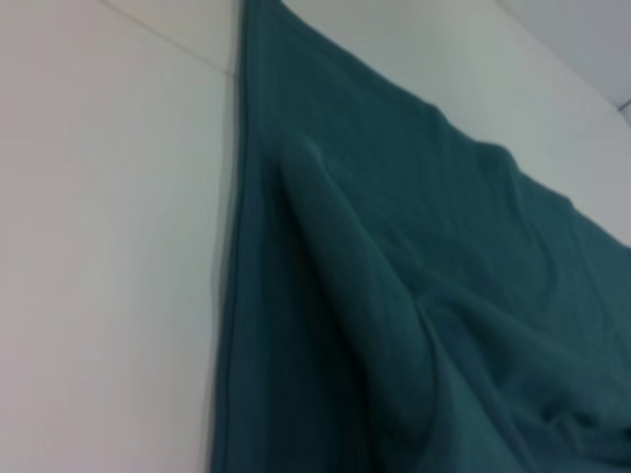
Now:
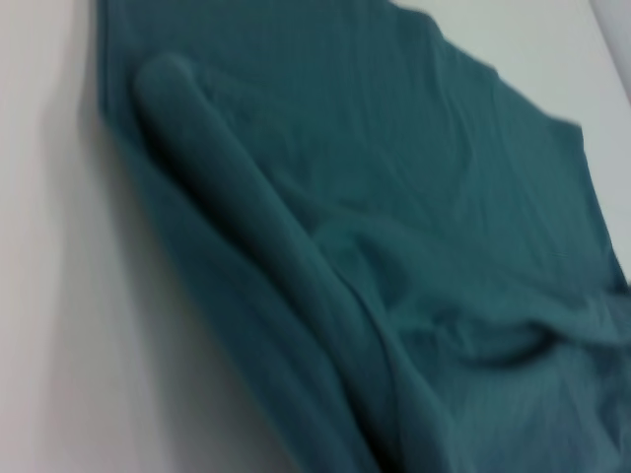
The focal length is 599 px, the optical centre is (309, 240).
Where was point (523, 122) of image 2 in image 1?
[602, 250]
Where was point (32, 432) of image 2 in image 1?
out of view
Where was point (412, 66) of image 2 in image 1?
[495, 194]
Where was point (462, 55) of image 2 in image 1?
[539, 187]
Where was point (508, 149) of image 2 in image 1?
[593, 274]
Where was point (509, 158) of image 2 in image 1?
[595, 282]
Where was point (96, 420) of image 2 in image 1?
out of view
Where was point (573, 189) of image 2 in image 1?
out of view
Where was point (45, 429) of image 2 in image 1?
out of view
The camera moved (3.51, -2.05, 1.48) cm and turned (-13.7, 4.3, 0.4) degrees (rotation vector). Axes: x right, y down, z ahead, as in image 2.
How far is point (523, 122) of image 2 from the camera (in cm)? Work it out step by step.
In image 1: (602, 250)
Lens distortion: small
Without the rotation = (602, 250) rotated by (13.7, -4.3, -0.4) degrees = (554, 105)
Shift in x = 554 - 523 = 31 px
Pixels from centre = 554 - 309 = 245 px
Depth = (focal length * move right - pixels from centre * move ahead) / shift = (599 * 3.51 - 245 * 1.48) / 31 = (2102.49 - 362.6) / 31 = 1739.89 / 31 = 56.1 cm
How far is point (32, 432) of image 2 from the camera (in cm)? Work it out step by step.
In image 1: out of view, so can't triangulate
Depth by eye ~ 18.2 cm
